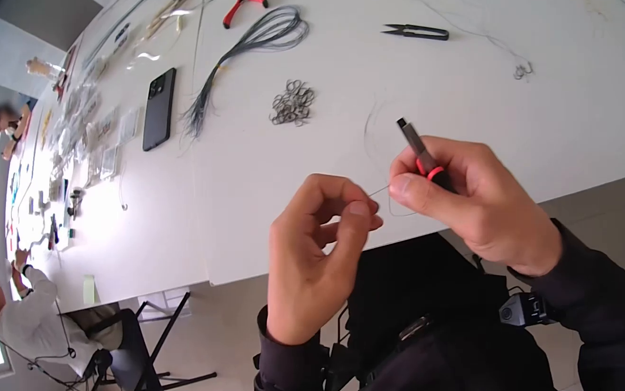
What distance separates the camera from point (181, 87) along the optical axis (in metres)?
0.501

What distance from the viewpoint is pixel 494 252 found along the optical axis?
15.0 centimetres

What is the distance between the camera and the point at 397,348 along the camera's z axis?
399 millimetres

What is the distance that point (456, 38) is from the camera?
34.4 cm

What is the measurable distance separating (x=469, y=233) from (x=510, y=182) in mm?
47

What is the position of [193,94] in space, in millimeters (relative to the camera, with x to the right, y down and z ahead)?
(-227, -184, 482)

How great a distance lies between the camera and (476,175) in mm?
166

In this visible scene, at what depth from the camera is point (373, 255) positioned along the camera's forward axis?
49.0 centimetres

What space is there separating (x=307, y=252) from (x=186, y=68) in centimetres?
49.9

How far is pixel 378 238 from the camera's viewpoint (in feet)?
1.118

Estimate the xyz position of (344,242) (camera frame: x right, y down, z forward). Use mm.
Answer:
(21, 31, 192)

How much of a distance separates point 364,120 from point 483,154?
0.216m

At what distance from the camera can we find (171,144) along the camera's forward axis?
1.583 feet

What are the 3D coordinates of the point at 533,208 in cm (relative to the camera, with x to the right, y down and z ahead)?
(14.0, 0.6, 14.7)

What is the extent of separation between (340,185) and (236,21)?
0.465m

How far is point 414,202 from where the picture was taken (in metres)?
0.176
